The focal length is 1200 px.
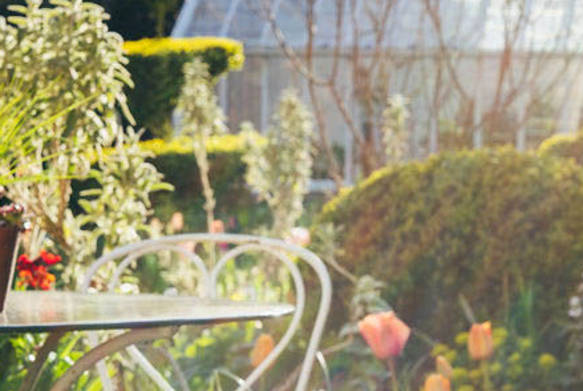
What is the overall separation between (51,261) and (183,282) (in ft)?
5.55

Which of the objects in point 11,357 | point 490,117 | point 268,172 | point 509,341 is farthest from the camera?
point 490,117

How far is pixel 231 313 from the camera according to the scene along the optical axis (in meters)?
2.55

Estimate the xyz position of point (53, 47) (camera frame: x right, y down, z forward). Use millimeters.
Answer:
(-833, -518, 4427)

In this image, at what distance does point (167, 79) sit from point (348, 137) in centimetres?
250

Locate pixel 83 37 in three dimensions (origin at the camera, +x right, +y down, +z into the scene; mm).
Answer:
(-731, -551, 4422)

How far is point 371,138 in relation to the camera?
889cm

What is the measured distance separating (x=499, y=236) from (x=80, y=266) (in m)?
1.69

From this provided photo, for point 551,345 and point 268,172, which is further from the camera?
point 268,172

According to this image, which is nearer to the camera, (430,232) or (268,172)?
(430,232)

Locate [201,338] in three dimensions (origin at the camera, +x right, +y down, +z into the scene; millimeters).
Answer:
(-391, 622, 5268)

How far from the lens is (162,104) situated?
43.1 feet

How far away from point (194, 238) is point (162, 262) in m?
4.02

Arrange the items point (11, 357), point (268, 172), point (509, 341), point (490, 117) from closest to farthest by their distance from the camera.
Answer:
point (11, 357), point (509, 341), point (268, 172), point (490, 117)

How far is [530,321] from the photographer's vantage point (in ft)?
15.0

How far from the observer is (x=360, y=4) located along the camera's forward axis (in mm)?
15037

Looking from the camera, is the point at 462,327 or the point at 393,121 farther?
the point at 393,121

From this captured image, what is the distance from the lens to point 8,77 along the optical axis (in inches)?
181

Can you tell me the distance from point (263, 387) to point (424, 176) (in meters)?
1.19

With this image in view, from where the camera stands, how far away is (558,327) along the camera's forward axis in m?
4.74

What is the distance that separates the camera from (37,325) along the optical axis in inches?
90.8

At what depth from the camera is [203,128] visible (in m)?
6.36

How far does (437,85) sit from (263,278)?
264 centimetres
